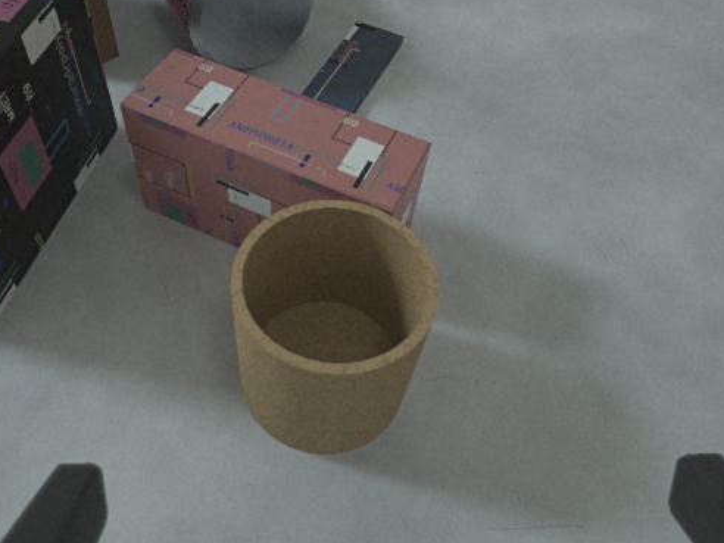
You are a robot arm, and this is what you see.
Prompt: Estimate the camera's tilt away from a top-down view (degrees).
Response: 35 deg

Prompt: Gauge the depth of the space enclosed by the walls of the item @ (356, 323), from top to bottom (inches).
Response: 2 in

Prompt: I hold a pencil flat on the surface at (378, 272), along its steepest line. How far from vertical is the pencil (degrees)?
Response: 0 deg

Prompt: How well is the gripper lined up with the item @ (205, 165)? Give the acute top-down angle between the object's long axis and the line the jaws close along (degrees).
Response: 26 deg

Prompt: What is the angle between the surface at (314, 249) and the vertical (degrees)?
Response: 0 deg

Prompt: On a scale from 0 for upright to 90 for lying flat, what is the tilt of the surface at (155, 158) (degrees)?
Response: 0 deg

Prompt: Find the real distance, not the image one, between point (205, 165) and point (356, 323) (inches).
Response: 3 in

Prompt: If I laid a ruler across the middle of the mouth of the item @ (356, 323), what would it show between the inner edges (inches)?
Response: 2 in

